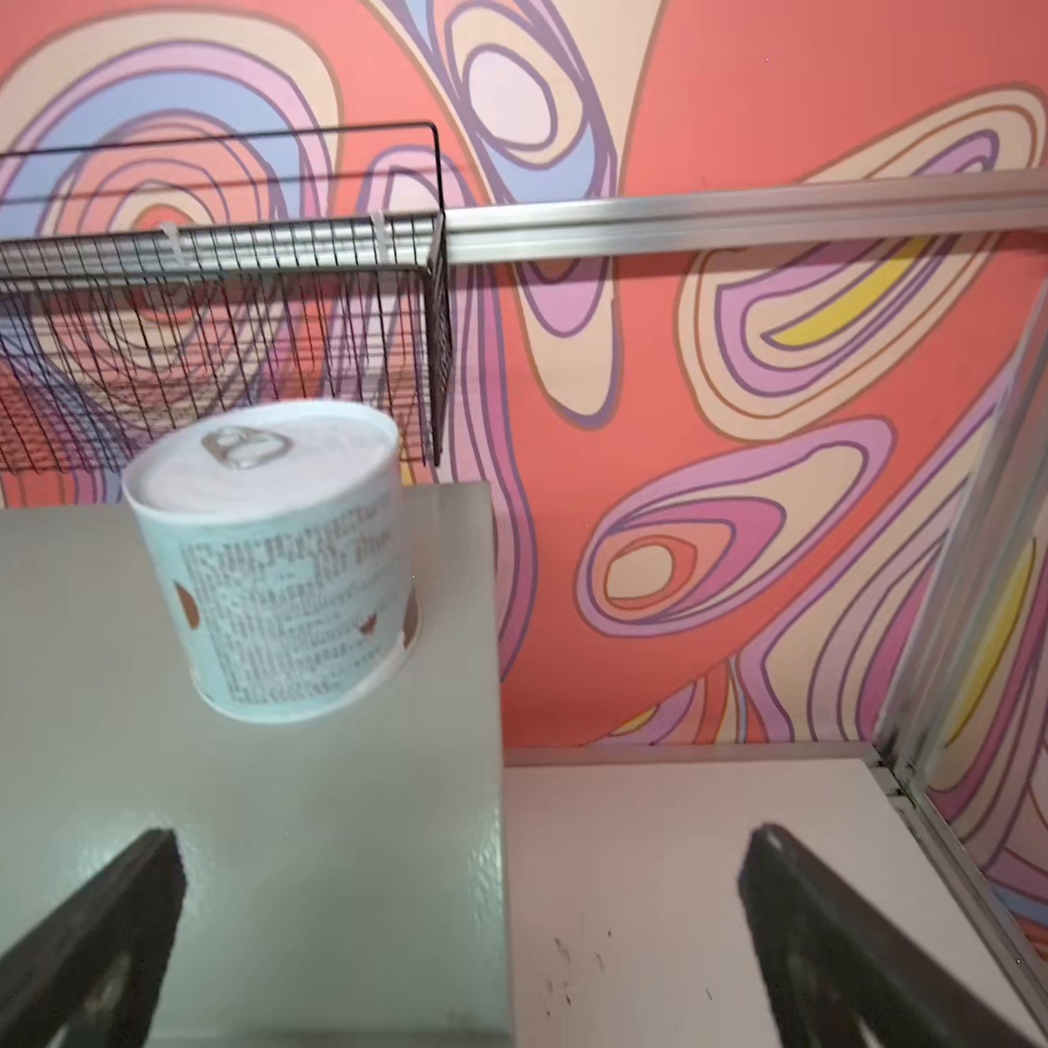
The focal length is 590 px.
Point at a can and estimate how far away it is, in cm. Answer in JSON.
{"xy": [265, 496], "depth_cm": 14.4}
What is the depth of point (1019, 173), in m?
0.35
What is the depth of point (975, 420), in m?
0.44
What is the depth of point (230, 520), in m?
0.14
